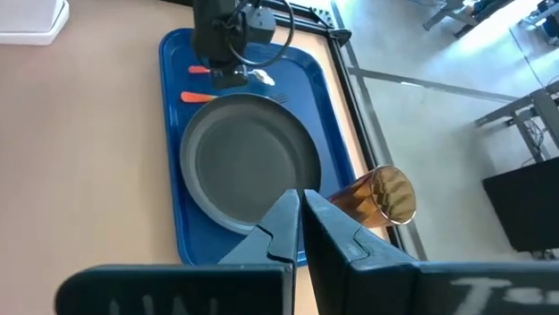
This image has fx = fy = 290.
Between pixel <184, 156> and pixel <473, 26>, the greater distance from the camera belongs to pixel <473, 26>.
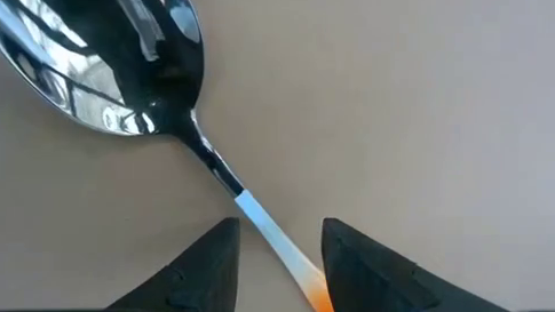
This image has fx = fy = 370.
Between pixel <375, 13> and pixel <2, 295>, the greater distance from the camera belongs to pixel <375, 13>.
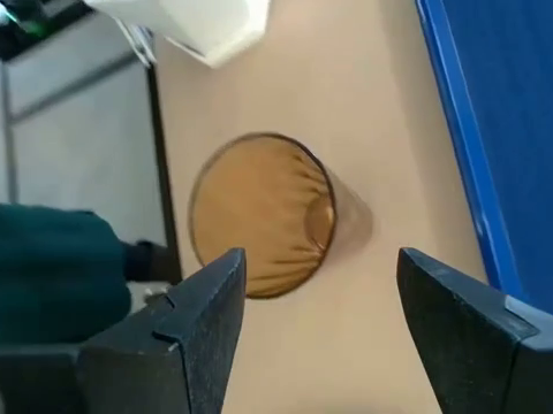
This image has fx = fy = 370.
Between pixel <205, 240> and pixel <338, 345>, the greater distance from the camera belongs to pixel <338, 345>.
